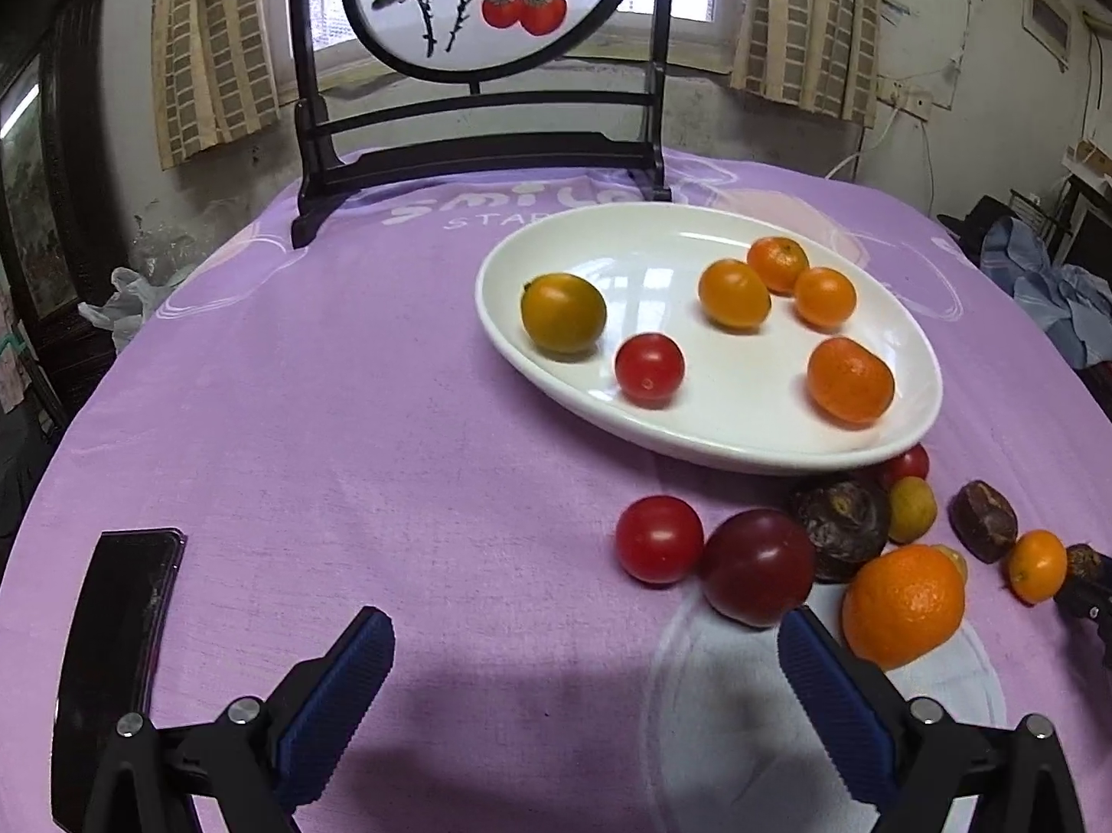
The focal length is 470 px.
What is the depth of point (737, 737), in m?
0.126
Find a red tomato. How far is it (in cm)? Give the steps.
Pixel: (649, 368)
Opposite edges: (614, 371), (685, 371)
Span in pixels = 685 − 614 = 71 px
Actual span ≈ 2.9 cm
Distance from the camera = focal length × actual span ÷ span in pixels = 470 × 2.9 ÷ 71 = 19.2 cm
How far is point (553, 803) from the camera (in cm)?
11.3
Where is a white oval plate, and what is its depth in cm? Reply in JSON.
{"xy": [730, 414], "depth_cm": 20.2}
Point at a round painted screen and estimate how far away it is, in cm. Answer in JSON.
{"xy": [477, 154], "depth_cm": 37.3}
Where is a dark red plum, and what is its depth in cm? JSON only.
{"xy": [759, 567], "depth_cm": 13.1}
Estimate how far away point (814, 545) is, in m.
0.149
